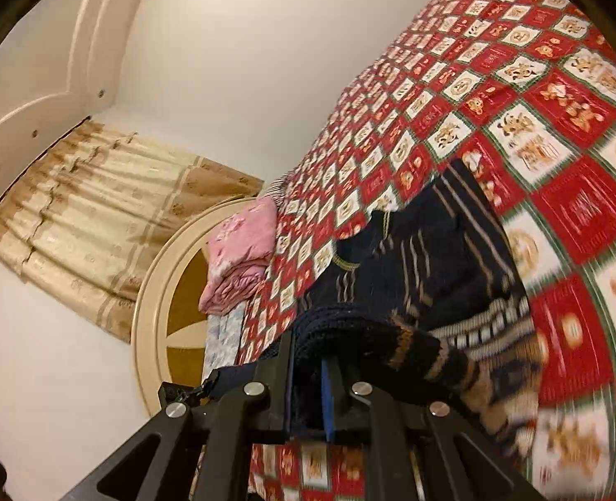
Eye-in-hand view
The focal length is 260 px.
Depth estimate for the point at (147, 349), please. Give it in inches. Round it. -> 39in
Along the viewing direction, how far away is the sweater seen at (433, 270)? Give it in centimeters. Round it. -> 26cm
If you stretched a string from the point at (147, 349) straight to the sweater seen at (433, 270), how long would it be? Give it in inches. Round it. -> 49in
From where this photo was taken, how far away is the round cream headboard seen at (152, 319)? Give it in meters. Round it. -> 1.08m
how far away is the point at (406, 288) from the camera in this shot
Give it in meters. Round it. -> 0.30m
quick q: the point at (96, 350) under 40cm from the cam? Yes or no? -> no
